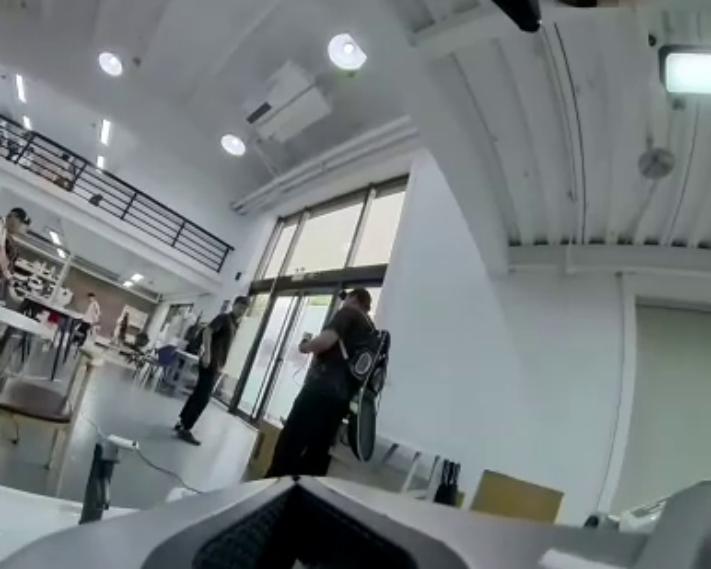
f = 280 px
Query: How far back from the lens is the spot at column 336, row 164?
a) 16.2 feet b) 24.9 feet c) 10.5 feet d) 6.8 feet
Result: a
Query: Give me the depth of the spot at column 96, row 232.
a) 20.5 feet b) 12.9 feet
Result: b
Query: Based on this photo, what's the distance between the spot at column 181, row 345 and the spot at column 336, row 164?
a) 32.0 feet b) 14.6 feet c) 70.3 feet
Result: b
